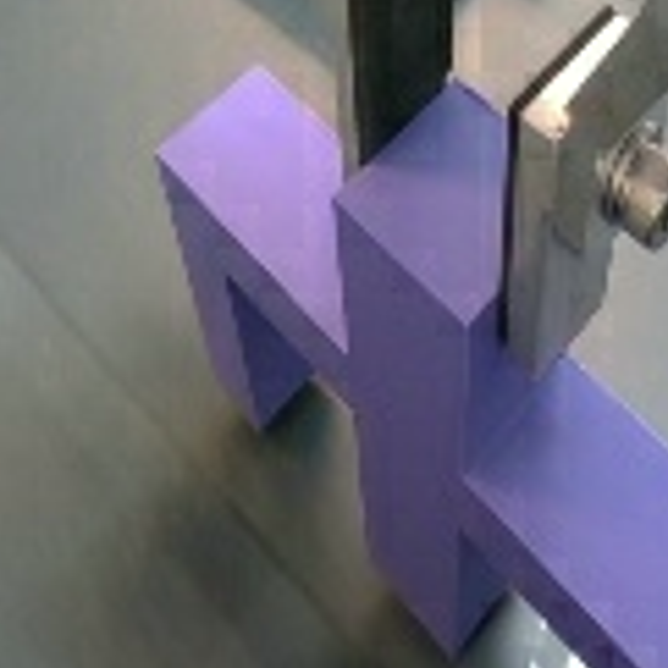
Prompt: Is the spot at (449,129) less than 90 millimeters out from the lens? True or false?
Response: False.

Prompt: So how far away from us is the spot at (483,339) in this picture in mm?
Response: 138 millimeters.

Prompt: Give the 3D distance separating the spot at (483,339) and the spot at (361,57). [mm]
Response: 39 millimeters.

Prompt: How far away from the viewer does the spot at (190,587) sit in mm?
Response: 230 millimeters.

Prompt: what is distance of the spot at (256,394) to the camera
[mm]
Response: 239 millimeters.

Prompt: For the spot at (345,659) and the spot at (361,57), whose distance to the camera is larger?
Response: The spot at (345,659).

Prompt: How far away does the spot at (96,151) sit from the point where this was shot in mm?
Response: 315 millimeters.

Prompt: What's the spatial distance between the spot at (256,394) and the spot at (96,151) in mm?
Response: 115 millimeters.

